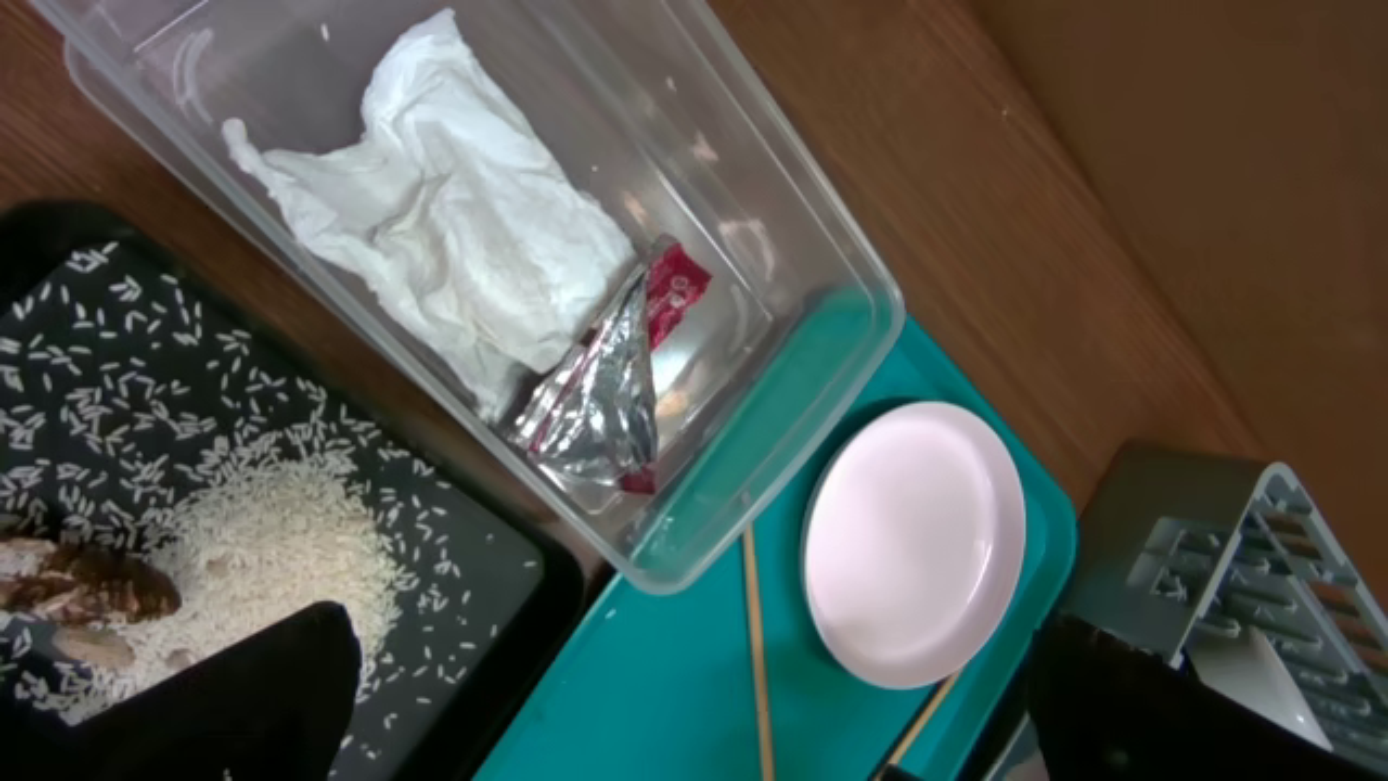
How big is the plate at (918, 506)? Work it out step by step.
Real size ≈ 18.8 cm
Opposite edges: (915, 404), (915, 686)
Apparent size = 686 - 404 = 282 px
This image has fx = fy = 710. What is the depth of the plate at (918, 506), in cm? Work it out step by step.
Depth = focal length × real size / apparent size = 710 × 18.8 / 282 = 47.3 cm
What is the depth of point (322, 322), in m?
0.321
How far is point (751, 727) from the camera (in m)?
0.428
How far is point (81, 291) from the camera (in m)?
0.282
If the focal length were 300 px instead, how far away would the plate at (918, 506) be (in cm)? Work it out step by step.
Depth = focal length × real size / apparent size = 300 × 18.8 / 282 = 20.0 cm
